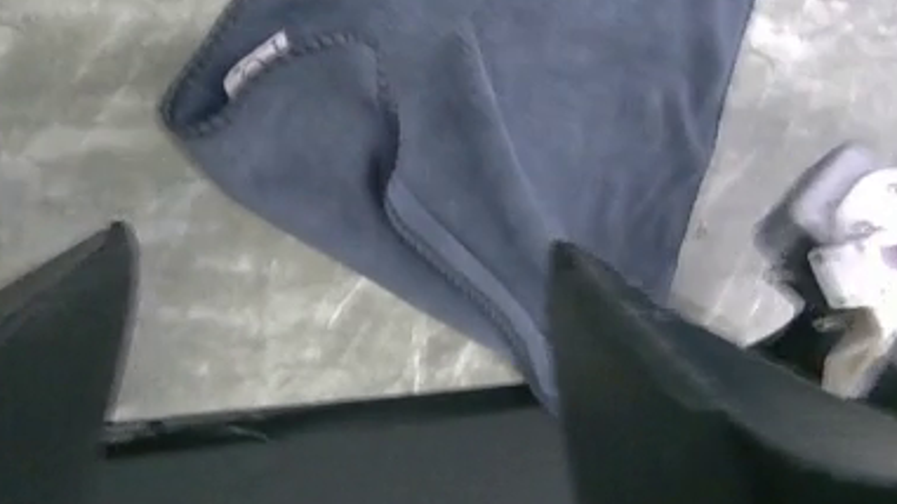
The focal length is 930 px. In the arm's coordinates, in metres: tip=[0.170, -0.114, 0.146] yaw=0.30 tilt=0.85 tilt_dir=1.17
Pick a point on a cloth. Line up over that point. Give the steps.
Cloth: at (469, 62)
Spot straight below the gripper: (62, 96)
Offset right in the picture: about 0.138 m
Offset up in the picture: about -0.002 m
Picture right, in the arm's axes = (cos(yaw), sin(yaw)) = (cos(0.30), sin(0.30)) = (0.955, 0.296)
Picture up, in the arm's axes = (-sin(yaw), cos(yaw)) = (-0.296, 0.955)
Move = offset right * picture right + offset up * picture up = 0.138 * (0.955, 0.296) + (-0.002) * (-0.296, 0.955) = (0.132, 0.039) m
Target = tip + move = (0.170, -0.114) + (0.132, 0.039) = (0.302, -0.075) m
Length of the move = sqrt(0.132^2 + 0.039^2) = 0.138 m
Lined up before moving (within 0.02 m)? 0.138 >= 0.02, so no
